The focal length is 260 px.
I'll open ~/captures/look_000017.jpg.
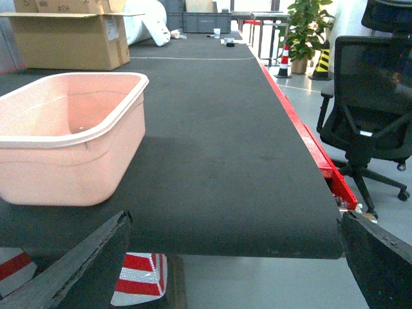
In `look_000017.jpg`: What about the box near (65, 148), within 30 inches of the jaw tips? Yes.
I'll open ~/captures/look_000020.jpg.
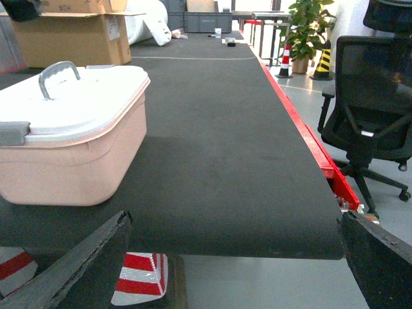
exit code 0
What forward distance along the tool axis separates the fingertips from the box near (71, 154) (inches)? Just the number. 9.1
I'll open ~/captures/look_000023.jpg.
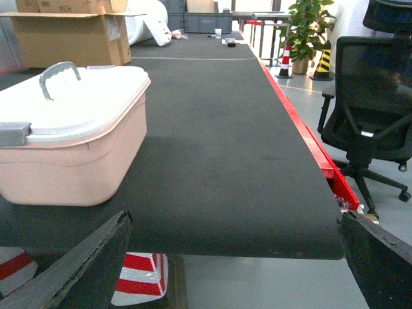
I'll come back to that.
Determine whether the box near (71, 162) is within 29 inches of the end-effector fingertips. Yes.
